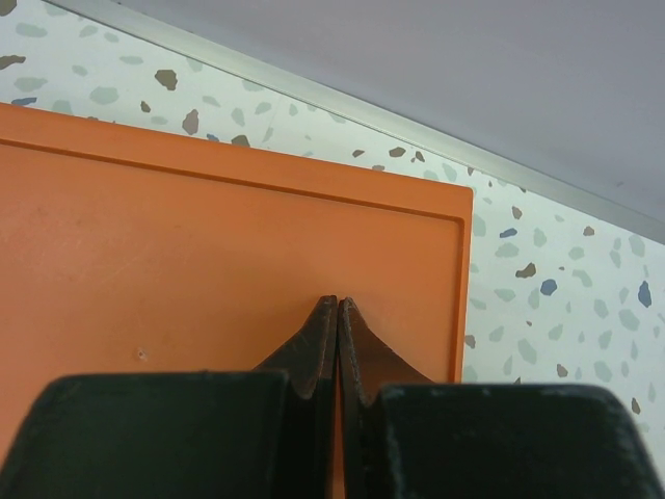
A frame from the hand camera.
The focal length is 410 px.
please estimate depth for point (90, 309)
14.0 cm

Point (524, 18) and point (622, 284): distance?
23.5 cm

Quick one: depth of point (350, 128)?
32.8 cm

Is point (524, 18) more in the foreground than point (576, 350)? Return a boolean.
true

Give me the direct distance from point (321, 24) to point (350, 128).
7.7 cm

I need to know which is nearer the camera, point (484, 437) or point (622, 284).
point (484, 437)

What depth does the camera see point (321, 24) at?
28.9 cm

